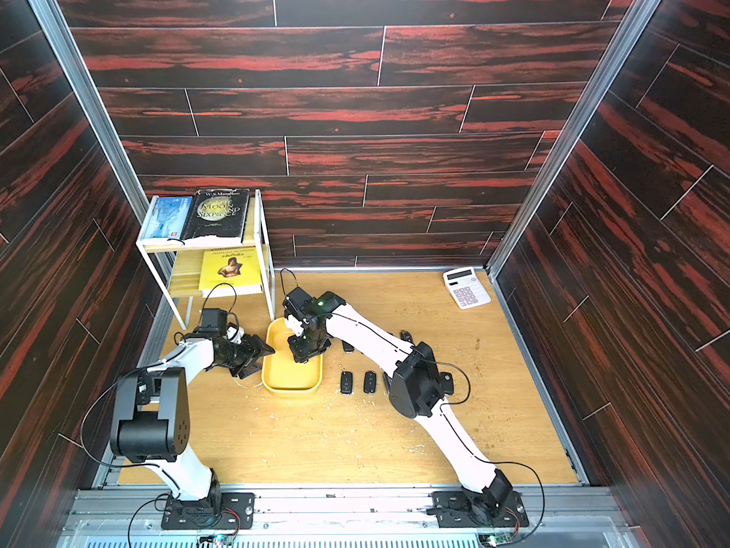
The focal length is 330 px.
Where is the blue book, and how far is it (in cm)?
(169, 219), 87.0 cm
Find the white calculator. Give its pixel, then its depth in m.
(465, 284), 1.160 m
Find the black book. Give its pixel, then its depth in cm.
(212, 212), 88.0 cm
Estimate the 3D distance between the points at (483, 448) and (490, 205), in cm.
71.5
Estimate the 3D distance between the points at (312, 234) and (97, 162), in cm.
62.7
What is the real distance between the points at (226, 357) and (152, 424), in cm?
32.2
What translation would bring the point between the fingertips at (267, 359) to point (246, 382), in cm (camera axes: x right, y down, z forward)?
-6.3, 7.1, 1.9
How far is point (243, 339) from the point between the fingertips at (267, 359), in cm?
10.6
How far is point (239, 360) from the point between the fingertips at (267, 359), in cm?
12.2
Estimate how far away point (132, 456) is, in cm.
48.1
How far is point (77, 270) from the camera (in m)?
0.773
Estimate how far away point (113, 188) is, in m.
0.919
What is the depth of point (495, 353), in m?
1.015
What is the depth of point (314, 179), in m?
0.971
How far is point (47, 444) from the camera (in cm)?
68.9
